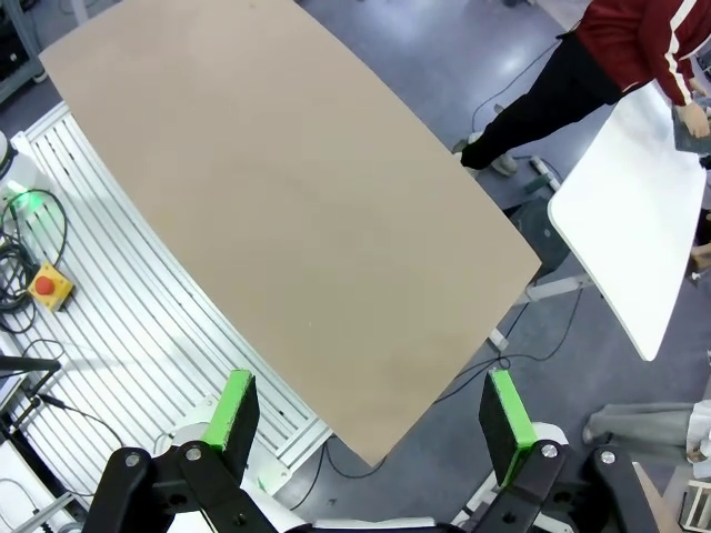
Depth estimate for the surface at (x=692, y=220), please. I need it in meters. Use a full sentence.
The surface at (x=692, y=220) appears at a camera distance of 1.20 meters.

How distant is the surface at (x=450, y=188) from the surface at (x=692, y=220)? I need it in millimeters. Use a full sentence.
The vector from the surface at (x=692, y=220) to the surface at (x=450, y=188) has a length of 1191 millimeters.

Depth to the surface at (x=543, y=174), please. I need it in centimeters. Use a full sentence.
The surface at (x=543, y=174) appears at a camera distance of 203 centimeters.

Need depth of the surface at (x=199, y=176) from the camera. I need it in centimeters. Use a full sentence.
The range from the camera to the surface at (x=199, y=176) is 70 centimeters.

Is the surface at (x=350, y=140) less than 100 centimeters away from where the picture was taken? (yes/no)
yes

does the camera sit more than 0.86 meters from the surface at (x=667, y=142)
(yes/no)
yes

